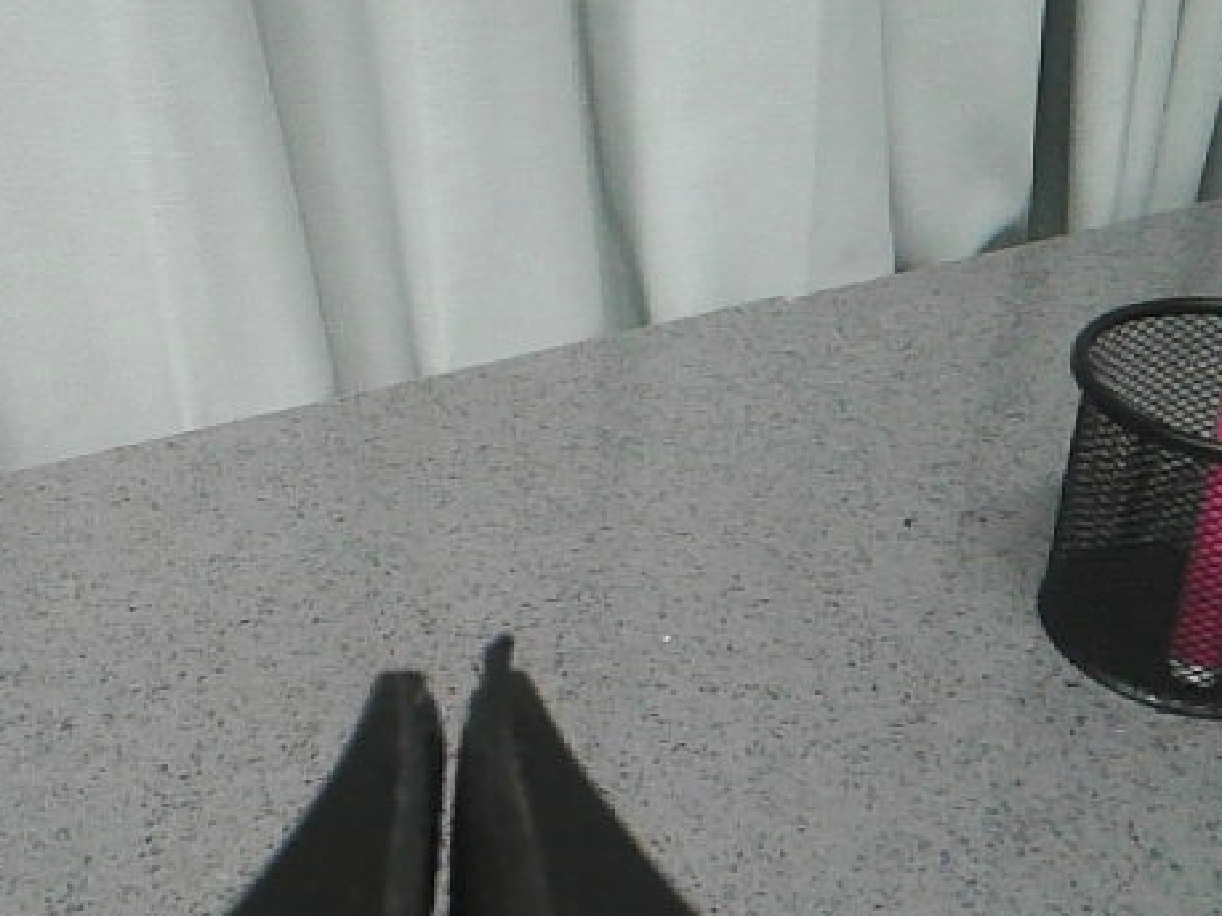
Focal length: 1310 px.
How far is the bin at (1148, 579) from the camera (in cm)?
39.3
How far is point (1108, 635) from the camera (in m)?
0.401
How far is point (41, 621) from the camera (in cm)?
46.8
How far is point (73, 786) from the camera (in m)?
0.402
